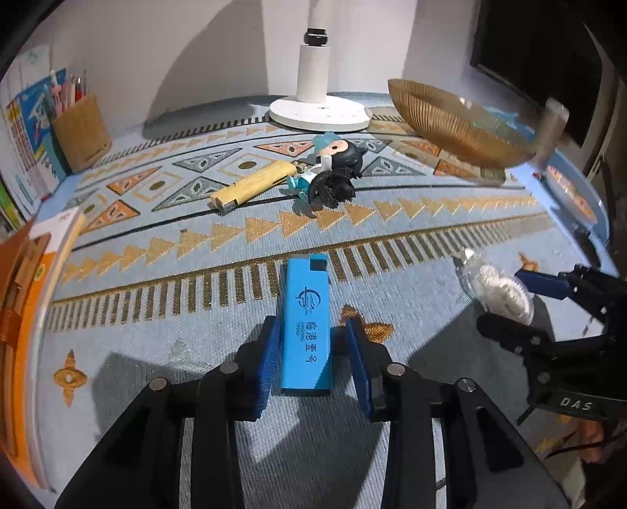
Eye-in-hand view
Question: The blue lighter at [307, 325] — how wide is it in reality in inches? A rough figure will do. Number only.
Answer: 1

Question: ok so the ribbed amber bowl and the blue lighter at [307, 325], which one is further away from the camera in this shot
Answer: ribbed amber bowl

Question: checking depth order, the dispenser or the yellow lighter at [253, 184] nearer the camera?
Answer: dispenser

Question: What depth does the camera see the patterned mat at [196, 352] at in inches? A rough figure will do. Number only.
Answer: 5

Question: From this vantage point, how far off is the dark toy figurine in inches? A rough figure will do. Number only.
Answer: 7

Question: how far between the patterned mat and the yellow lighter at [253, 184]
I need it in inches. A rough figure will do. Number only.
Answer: 5

